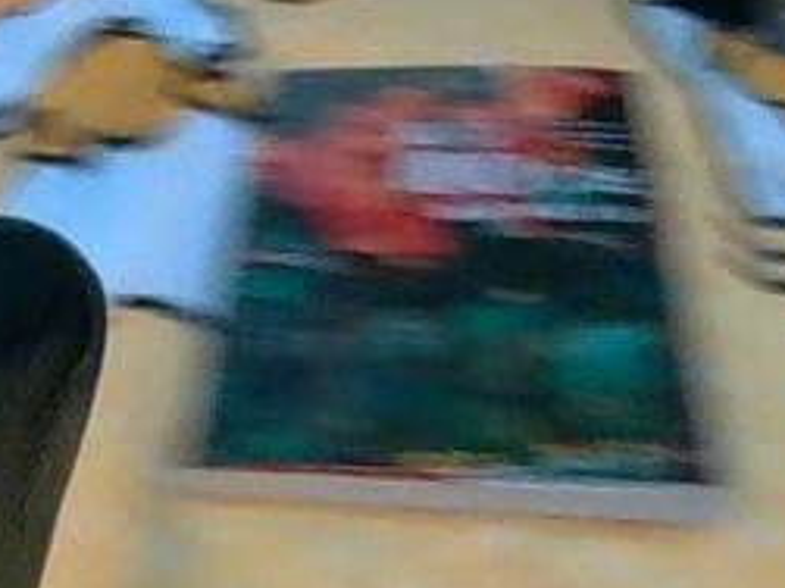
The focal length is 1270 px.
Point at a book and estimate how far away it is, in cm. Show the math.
Position in the image: (458, 264)
Opposite edges: (236, 264), (664, 279)
Apparent size = √((664 - 236)² + (279 - 264)²) = 428 px
True size ≈ 13.1 cm
Depth = focal length · true size / apparent size = 1270 · 13.1 / 428 = 38.9 cm
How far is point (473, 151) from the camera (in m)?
0.440
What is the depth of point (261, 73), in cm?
49.1
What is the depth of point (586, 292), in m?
0.382
